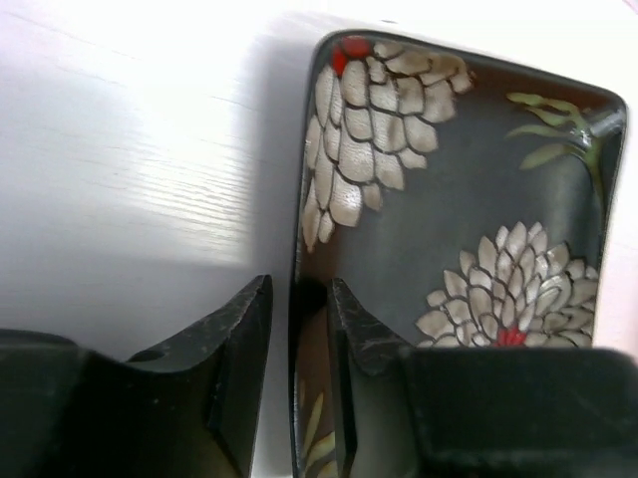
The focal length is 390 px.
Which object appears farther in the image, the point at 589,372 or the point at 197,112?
the point at 197,112

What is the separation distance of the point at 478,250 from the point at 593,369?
0.164 meters

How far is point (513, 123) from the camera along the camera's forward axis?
0.179m

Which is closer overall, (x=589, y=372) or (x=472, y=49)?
(x=589, y=372)

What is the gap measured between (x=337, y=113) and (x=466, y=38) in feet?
0.312

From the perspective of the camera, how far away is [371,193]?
0.506ft

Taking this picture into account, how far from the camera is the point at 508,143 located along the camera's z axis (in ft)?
0.595

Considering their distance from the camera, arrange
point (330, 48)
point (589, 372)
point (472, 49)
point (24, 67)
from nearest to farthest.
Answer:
point (589, 372) → point (24, 67) → point (330, 48) → point (472, 49)

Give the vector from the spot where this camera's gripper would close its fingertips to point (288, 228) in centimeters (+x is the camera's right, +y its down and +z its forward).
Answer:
(-0.4, -2.2, 0.8)

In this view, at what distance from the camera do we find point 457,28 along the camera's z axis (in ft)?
0.606

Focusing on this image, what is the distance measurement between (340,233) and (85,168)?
0.089 m

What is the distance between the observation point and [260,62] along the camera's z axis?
0.144m

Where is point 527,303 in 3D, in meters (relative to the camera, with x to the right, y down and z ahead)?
(0.115, 0.032, 0.206)

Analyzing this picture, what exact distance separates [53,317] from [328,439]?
0.359 ft

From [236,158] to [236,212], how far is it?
0.020 metres

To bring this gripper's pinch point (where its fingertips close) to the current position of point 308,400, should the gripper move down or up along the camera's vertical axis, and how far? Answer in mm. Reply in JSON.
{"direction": "down", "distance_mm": 44}

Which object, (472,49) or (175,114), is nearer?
(175,114)

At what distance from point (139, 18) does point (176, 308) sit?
9.7cm

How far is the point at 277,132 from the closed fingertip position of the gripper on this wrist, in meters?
0.059

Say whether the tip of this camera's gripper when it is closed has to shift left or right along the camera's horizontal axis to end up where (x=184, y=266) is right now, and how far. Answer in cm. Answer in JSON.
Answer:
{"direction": "left", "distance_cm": 4.0}

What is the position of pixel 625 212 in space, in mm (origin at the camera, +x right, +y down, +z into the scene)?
(224, -22, 277)

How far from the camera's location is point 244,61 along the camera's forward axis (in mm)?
141

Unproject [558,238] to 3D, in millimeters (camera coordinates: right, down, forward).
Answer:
(130, -2, 204)

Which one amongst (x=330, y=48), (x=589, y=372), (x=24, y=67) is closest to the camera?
(x=589, y=372)

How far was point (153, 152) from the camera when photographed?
131mm

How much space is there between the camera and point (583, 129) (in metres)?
0.192

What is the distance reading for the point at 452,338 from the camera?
18.5 cm
